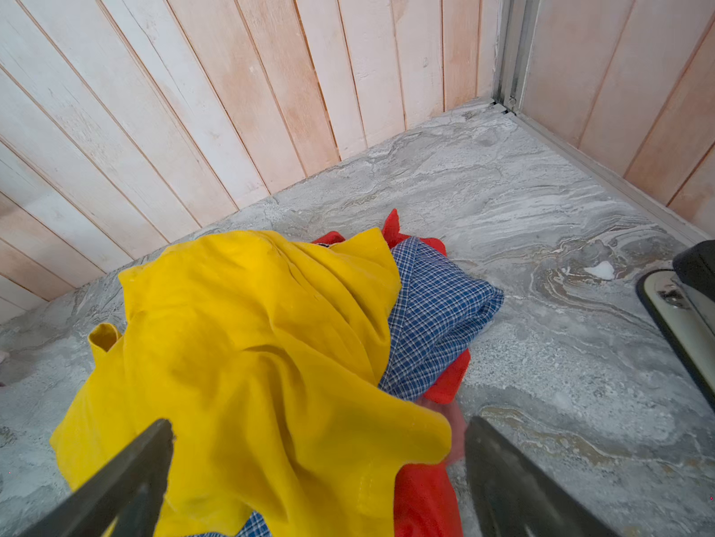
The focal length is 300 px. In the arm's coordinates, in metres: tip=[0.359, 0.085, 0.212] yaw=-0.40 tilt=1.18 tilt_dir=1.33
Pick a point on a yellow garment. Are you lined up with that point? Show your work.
Yellow garment: pixel (256, 348)
Going straight down, the gripper lands at: (377, 472)
Offset right in the picture ≈ -0.059 m
Offset up in the picture ≈ 0.059 m
Picture right, in the arm's axes = (cos(yaw), sin(yaw)) = (cos(-0.40), sin(-0.40)) = (0.921, -0.389)
Picture up, in the arm's axes = (-sin(yaw), cos(yaw)) = (0.389, 0.921)
Move = offset right × picture right + offset up × picture up = -0.059 × (0.921, -0.389) + 0.059 × (0.389, 0.921) = (-0.031, 0.077) m
Goal = tip + move = (0.359, 0.085) + (-0.031, 0.077) = (0.328, 0.162) m
Length of the move = √((-0.031)² + 0.077²) = 0.083 m
Lined up (within 0.02 m)? 0.083 ≥ 0.02, so no
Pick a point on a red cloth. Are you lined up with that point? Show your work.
Red cloth: pixel (419, 502)
Going straight down, the gripper lands at: (377, 472)
Offset right in the picture ≈ 0.017 m
Offset up in the picture ≈ -0.012 m
Picture right, in the arm's axes = (cos(yaw), sin(yaw)) = (cos(-0.40), sin(-0.40)) = (0.921, -0.389)
Picture up, in the arm's axes = (-sin(yaw), cos(yaw)) = (0.389, 0.921)
Move = offset right × picture right + offset up × picture up = 0.017 × (0.921, -0.389) + (-0.012) × (0.389, 0.921) = (0.011, -0.018) m
Goal = tip + move = (0.359, 0.085) + (0.011, -0.018) = (0.370, 0.067) m
Length of the move = √(0.011² + (-0.018)²) = 0.021 m
Lined up (within 0.02 m)? 0.021 ≥ 0.02, so no
